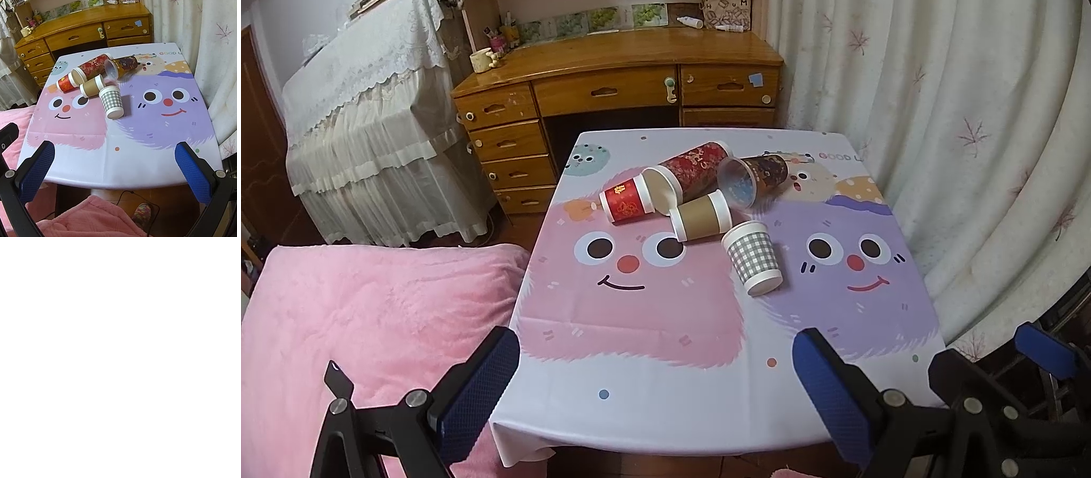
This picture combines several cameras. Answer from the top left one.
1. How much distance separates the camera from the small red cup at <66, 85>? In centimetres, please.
62.3
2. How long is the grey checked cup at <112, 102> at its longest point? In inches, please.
4.7
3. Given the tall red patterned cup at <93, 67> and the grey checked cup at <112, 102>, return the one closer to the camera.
grey checked cup
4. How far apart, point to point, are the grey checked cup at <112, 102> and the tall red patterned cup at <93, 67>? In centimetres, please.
22.4
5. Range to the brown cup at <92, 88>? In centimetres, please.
56.9
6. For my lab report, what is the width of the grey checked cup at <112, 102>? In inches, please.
2.6
